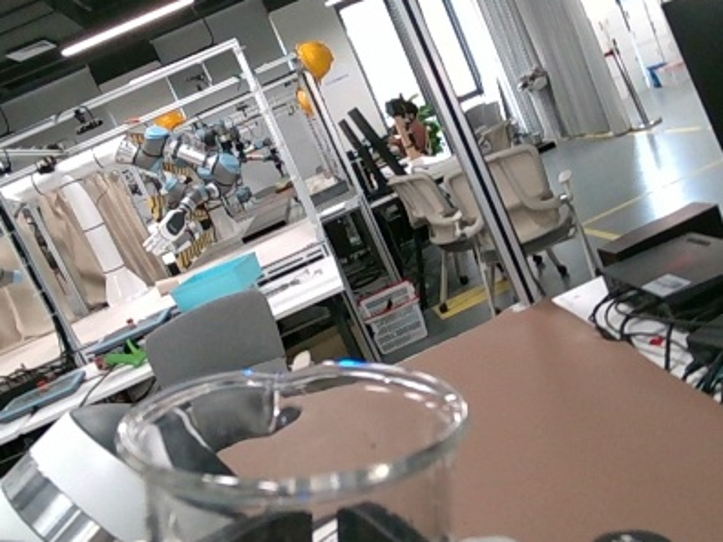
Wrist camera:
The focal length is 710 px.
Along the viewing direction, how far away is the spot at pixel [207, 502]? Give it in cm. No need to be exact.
9 centimetres
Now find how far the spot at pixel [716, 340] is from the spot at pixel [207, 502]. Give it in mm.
962 millimetres
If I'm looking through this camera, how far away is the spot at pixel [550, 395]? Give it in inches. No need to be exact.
40 inches
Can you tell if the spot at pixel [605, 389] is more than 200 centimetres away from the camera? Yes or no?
no
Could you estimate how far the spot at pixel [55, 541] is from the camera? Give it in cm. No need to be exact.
34 centimetres
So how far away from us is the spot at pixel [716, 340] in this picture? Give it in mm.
921 millimetres
